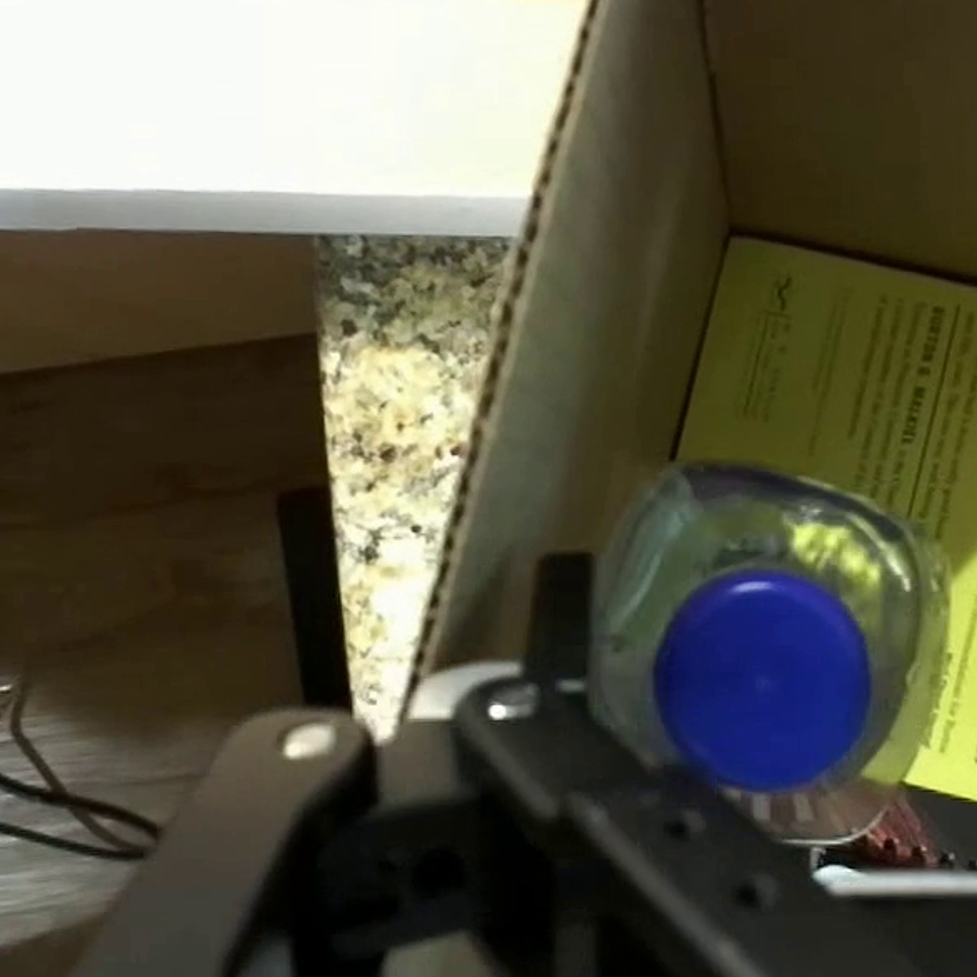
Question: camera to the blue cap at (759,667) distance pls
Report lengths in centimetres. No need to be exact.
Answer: The camera is 17 centimetres from the blue cap at (759,667).

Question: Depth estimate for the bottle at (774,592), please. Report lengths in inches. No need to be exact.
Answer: It's about 7 inches away.

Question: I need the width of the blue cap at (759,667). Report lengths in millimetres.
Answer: Approximately 31 millimetres.

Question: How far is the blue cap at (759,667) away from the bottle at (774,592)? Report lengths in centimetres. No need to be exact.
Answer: roughly 1 centimetre

